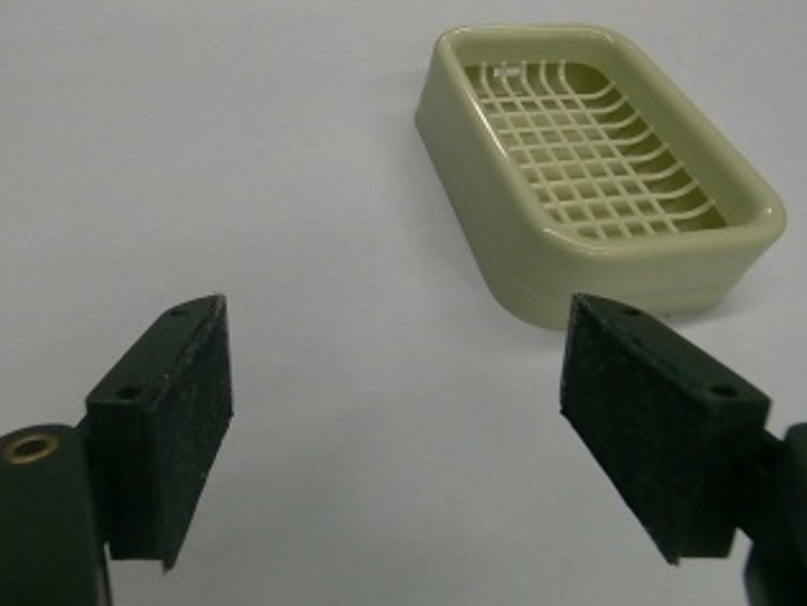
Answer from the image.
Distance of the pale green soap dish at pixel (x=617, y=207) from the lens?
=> Estimated at 18.6 centimeters.
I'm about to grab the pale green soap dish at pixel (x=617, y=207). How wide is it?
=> The pale green soap dish at pixel (x=617, y=207): about 12.9 centimeters.
